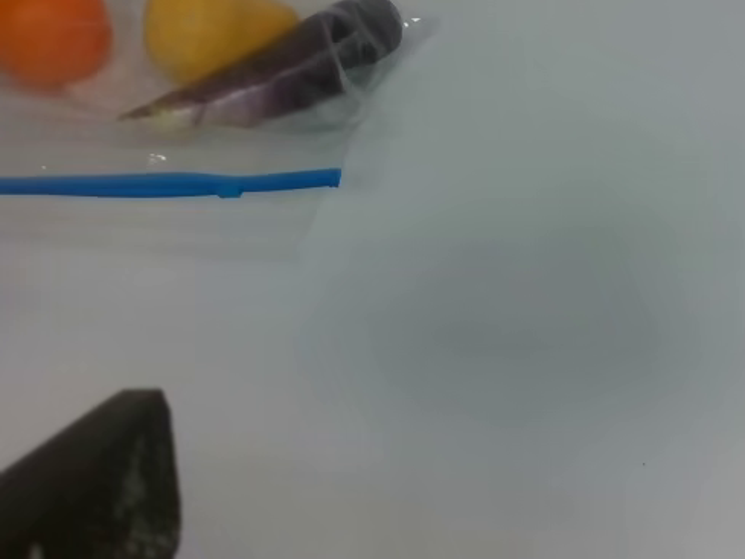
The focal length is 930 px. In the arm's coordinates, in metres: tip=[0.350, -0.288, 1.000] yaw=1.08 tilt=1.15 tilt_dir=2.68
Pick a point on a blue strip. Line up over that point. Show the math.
Blue strip: at (22, 186)
Going straight down, the gripper lands: below the picture
Error right in the picture ≈ -0.246 m
Error up in the picture ≈ 0.285 m
Picture right, in the arm's axes = (cos(yaw), sin(yaw)) = (cos(1.08), sin(1.08)) = (0.471, 0.882)
Picture up, in the arm's axes = (-sin(yaw), cos(yaw)) = (-0.882, 0.471)
Move = error right × picture right + error up × picture up = -0.246 × (0.471, 0.882) + 0.285 × (-0.882, 0.471) = (-0.367, -0.083) m
Target = tip + move = (0.350, -0.288) + (-0.367, -0.083) = (-0.017, -0.371) m
Length of the move = √((-0.367)² + (-0.083)²) = 0.376 m
Lined up already (within 0.02 m)? 0.376 ≥ 0.02, so no
